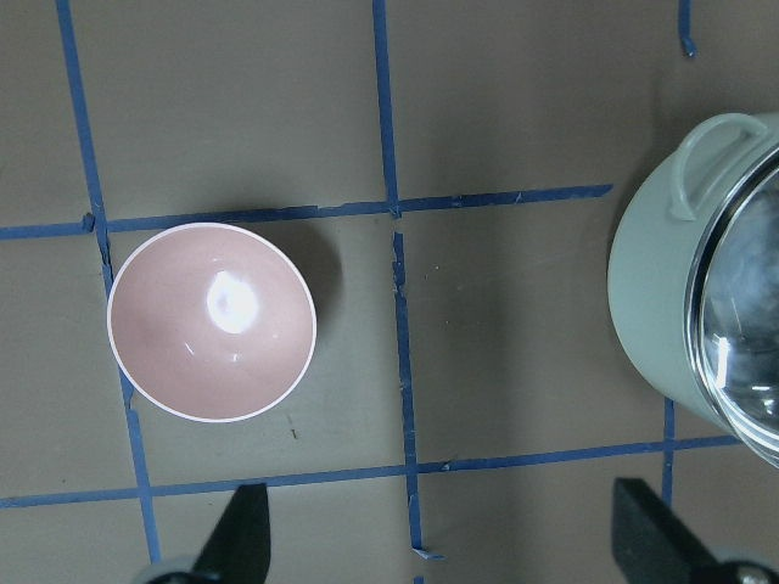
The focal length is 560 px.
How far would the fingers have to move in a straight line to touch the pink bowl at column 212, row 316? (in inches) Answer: 13.6
